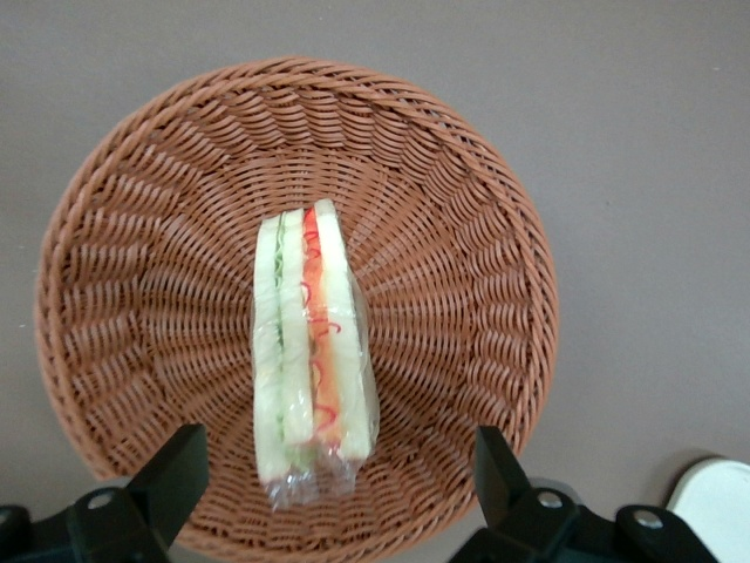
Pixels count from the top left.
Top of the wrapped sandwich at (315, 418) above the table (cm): 12.8
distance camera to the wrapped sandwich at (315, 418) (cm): 19.7
